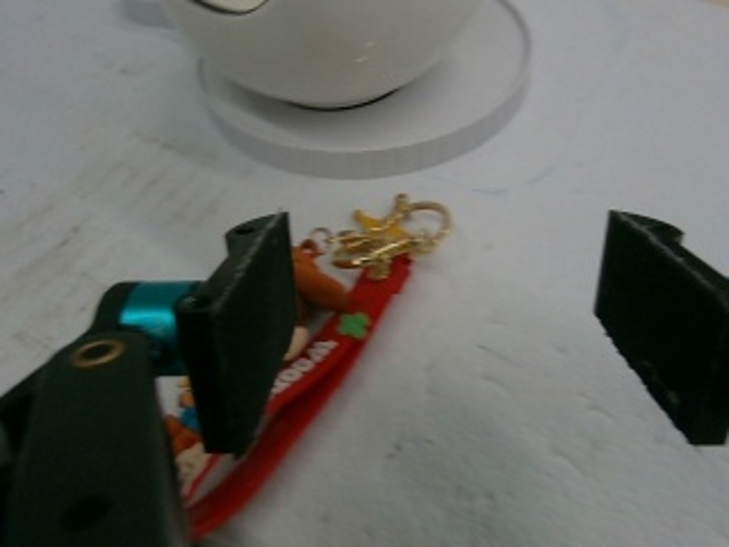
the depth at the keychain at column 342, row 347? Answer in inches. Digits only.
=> 6.2
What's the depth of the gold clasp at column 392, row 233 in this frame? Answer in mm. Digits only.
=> 184
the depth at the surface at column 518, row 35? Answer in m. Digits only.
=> 0.241
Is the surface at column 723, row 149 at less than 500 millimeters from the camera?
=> Yes
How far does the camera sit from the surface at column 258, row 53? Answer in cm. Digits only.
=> 17.3
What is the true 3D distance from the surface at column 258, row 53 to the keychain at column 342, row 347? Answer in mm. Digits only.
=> 104
